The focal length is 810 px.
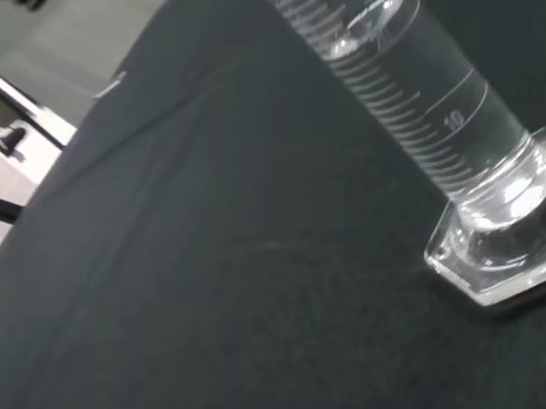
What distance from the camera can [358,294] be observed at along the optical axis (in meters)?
0.259

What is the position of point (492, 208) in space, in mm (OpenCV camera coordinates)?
(57, 1, 212)

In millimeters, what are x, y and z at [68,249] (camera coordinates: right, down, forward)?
(-133, 29, 522)

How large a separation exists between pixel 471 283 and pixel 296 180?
0.142 metres

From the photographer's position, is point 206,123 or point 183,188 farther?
point 206,123

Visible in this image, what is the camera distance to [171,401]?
0.976 feet

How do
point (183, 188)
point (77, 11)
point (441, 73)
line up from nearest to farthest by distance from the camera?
point (441, 73) → point (183, 188) → point (77, 11)

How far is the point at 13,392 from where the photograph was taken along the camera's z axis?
418 millimetres

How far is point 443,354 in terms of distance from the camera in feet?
0.703

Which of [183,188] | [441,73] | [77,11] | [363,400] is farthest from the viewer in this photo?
[77,11]

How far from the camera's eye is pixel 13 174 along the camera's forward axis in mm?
2570

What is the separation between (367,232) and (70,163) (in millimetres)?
461

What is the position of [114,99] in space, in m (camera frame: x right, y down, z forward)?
(-0.145, -0.096, 0.738)

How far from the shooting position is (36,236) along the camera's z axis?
605 millimetres

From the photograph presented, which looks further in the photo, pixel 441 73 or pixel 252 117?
pixel 252 117

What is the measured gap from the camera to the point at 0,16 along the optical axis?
2.098m

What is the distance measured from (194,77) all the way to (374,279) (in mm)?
360

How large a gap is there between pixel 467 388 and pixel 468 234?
0.044m

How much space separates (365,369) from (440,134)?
2.90 inches

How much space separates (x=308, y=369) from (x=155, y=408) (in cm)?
7.9

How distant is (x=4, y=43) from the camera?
2182 mm

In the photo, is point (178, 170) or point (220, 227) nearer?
point (220, 227)

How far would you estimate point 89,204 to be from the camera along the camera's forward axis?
0.559m
